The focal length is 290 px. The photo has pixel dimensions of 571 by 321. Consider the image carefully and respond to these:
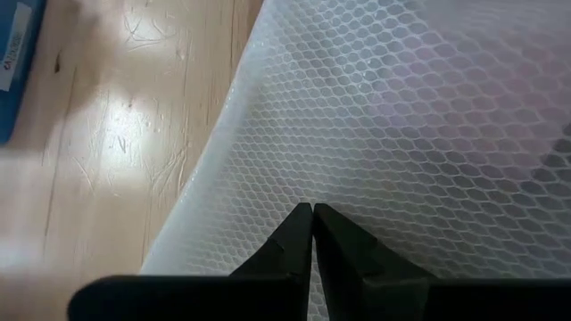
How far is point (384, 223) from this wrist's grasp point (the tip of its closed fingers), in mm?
25

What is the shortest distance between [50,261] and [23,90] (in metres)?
0.14

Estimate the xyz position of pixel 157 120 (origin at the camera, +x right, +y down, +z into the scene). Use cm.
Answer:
(-7.1, -2.3, 15.6)

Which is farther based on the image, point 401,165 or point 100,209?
point 100,209

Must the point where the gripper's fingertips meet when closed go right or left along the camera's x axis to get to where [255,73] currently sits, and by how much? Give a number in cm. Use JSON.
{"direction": "left", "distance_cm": 2.5}

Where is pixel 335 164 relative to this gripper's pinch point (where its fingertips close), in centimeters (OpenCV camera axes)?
(0.9, -1.9, 0.3)

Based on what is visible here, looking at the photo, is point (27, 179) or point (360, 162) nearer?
point (360, 162)

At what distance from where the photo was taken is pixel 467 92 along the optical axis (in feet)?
0.32

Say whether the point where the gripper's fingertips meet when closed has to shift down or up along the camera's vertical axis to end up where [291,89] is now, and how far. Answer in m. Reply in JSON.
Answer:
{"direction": "up", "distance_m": 0.051}

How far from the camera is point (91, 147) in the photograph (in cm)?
17.6

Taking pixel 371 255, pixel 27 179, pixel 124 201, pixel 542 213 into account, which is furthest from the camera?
pixel 27 179

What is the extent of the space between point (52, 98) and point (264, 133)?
18.0cm

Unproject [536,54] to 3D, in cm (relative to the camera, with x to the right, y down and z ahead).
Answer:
(7.9, -3.4, 9.0)

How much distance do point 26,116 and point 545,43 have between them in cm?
30.6

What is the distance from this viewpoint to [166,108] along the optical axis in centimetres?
15.5

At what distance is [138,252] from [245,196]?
6.7 centimetres

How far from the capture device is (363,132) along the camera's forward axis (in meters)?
0.11

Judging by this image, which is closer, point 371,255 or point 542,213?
point 371,255

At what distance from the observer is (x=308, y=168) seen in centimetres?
11.7

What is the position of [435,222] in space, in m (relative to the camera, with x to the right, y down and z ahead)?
(0.050, 0.020, 0.098)

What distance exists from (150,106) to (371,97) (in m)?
0.12

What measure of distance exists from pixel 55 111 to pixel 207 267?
16.8 centimetres

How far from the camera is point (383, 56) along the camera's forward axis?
10.9cm

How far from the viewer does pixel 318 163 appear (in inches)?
4.55

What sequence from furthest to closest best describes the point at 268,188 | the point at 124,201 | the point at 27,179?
the point at 27,179 > the point at 124,201 > the point at 268,188

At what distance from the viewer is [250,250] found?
12.1 cm

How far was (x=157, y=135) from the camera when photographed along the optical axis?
15.4 cm
